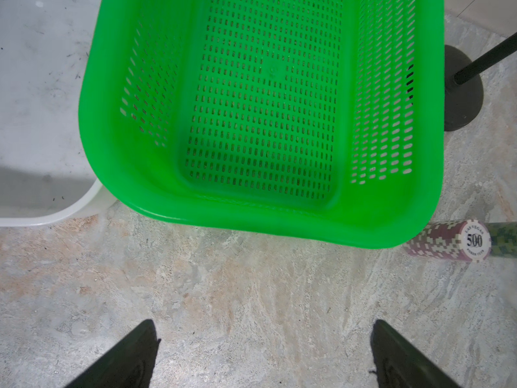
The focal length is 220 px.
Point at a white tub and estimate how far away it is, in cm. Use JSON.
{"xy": [9, 99], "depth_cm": 21.1}
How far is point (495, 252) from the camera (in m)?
0.257
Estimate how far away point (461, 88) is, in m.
0.301
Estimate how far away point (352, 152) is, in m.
0.260
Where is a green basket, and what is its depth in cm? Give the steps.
Location: (295, 221)
Opposite edges: (79, 126), (443, 126)
Apparent span = 443 - 79 = 364 px
Physical span ≈ 26.9 cm
Distance from the camera = focal length × physical span / apparent span = 220 × 26.9 / 364 = 16.3 cm
